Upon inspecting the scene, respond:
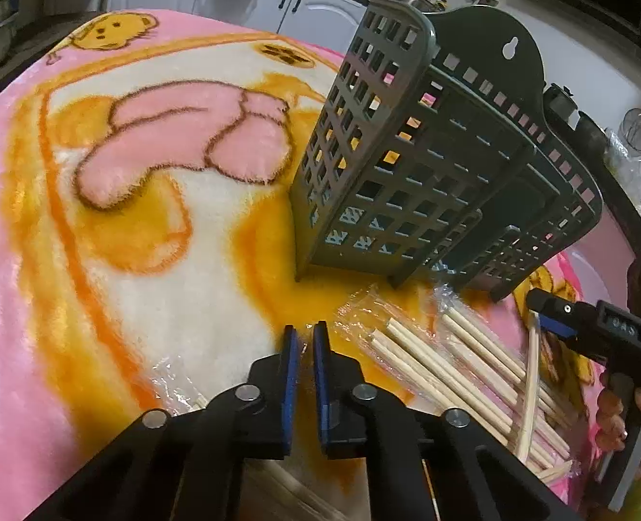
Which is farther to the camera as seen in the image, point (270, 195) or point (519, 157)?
point (270, 195)

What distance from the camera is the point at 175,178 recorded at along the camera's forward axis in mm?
143

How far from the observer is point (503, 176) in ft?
0.338

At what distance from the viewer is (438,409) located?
132 millimetres

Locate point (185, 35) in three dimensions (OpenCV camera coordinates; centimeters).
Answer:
(-17.3, -30.2, 28.1)

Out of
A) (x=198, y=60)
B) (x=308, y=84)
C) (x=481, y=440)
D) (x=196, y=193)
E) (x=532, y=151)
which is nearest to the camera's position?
(x=481, y=440)

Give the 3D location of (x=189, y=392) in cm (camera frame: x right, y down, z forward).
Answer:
(-4.7, 4.8, 9.2)

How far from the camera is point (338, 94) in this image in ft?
0.403

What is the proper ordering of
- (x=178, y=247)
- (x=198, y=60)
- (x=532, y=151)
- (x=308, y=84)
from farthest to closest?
(x=308, y=84) → (x=198, y=60) → (x=178, y=247) → (x=532, y=151)

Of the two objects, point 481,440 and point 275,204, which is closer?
point 481,440

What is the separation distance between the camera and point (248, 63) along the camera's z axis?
0.906 feet

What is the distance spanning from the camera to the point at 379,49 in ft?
0.289

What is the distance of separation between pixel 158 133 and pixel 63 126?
7.5cm

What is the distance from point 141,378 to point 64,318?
4.1cm

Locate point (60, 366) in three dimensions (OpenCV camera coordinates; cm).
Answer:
(-9.5, 3.9, 7.3)

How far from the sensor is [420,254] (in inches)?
5.82

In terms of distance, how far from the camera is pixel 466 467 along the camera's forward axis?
4.9cm

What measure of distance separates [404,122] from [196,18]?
1.600ft

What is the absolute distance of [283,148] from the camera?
0.648 ft

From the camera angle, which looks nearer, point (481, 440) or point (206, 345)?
point (481, 440)

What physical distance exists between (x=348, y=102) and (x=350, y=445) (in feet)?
0.397

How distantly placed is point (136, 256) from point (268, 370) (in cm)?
7.6

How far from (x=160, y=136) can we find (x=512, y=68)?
22.3 cm
